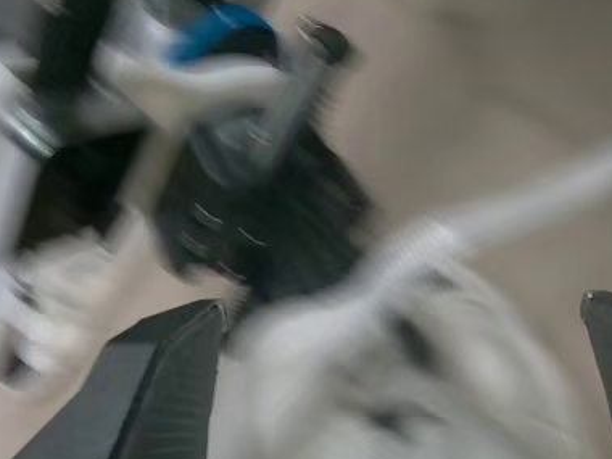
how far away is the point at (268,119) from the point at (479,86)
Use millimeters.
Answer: ~89 mm
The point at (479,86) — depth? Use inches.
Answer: ~9.1 in
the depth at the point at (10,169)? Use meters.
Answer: ~0.158 m
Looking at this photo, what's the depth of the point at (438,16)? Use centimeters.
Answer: ~27.8 cm
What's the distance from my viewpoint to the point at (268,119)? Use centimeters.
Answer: ~18.6 cm
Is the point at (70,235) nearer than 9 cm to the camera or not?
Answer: no
